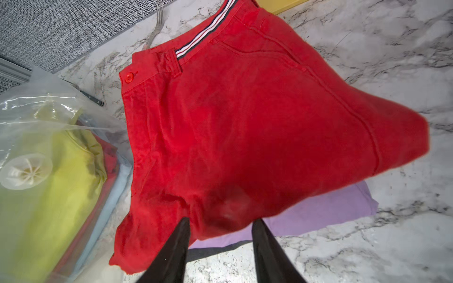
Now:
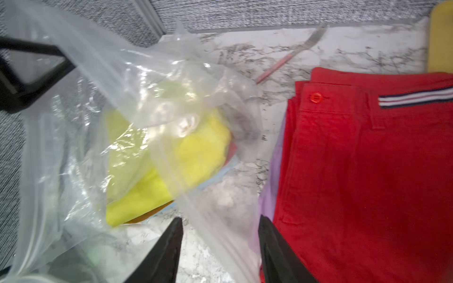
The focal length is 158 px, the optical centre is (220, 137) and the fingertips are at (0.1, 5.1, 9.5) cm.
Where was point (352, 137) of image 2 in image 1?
[160, 92]
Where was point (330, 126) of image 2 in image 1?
[144, 93]
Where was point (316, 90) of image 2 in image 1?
[127, 72]
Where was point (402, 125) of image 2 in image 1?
[193, 65]
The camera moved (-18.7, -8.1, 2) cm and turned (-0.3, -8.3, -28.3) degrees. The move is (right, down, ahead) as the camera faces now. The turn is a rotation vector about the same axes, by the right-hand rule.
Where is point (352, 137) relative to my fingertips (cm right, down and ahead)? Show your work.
Same point in image 1: (160, 92)
Lens distortion: small
Corrected for the turn = (160, 92) rotated by (0.3, 8.3, 28.3) degrees = (211, 76)
Shift in x = 211 − 352 = -141 px
Pixels from centre = 211 − 220 = -9 px
Depth = (focal length × move right − pixels from centre × move ahead) ÷ shift = (158 × (-18.7) − (-9) × 2) ÷ (-141) = (-2954.6 − (-18)) ÷ (-141) = -2936.6 ÷ (-141) = 20.8 cm
Right of the camera = (x − centre x) × depth ÷ focal length = (352 − 220) × 20.8 ÷ 158 = 17.4 cm
Down from the camera = (y − centre y) × depth ÷ focal length = (137 − 137) × 20.8 ÷ 158 = 0.0 cm
Offset = (right, down, depth) − fingertips = (17.4, 0.0, 20.8) − (0.1, 5.1, 9.5) = (17.3, -5.1, 11.3) cm
Between the fingers? no
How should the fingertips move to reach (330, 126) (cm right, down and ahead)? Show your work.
Same point in image 1: (144, 93)
Lens distortion: small
Corrected for the turn = (144, 93) rotated by (0.3, 8.3, 28.3) degrees = (198, 70)
Shift in x = 198 − 330 = -132 px
Pixels from centre = 198 − 220 = -22 px
Depth = (focal length × move right − pixels from centre × move ahead) ÷ shift = (158 × (-18.7) − (-22) × 2) ÷ (-132) = (-2954.6 − (-44)) ÷ (-132) = -2910.6 ÷ (-132) = 22.1 cm
Right of the camera ≈ 15.3 cm
Down from the camera ≈ -1.4 cm
Offset = (right, down, depth) − fingertips = (15.3, -1.4, 22.1) − (0.1, 5.1, 9.5) = (15.2, -6.5, 12.6) cm
Between the fingers? no
